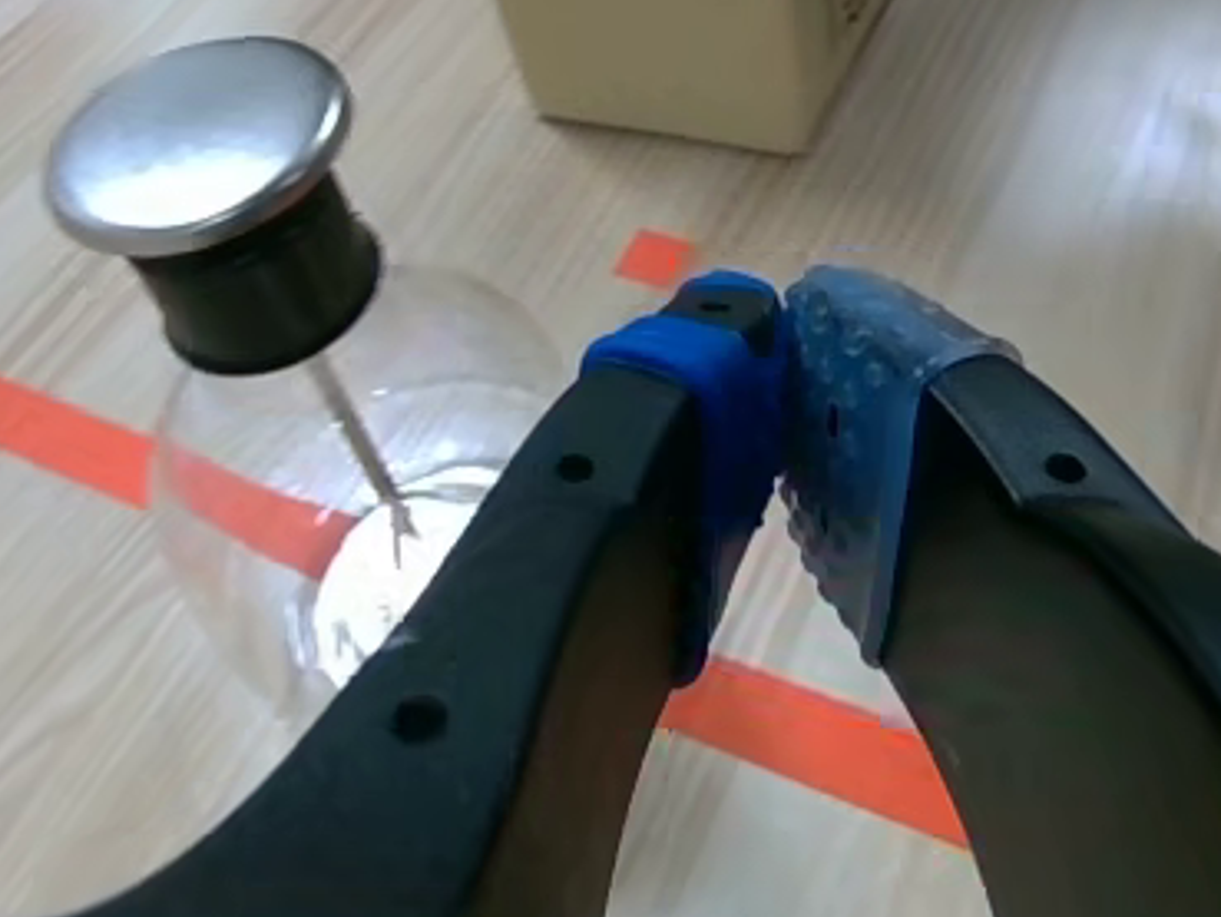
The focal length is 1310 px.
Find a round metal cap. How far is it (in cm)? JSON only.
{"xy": [200, 144], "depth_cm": 20.4}
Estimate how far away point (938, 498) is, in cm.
10.0
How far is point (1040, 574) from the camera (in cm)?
8.5
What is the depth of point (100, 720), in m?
0.31
